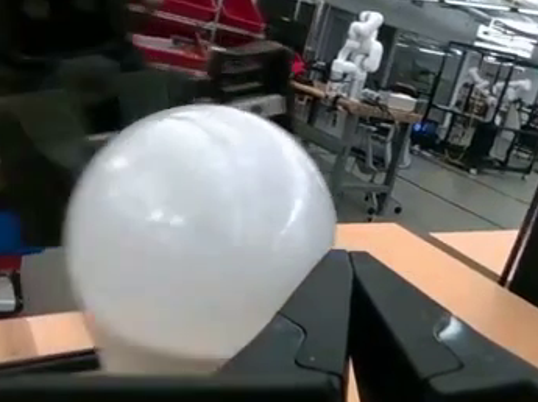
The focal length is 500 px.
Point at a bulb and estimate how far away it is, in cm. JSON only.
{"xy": [198, 231], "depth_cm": 9.6}
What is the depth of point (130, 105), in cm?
19.0
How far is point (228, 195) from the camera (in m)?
0.099
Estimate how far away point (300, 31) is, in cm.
458.6
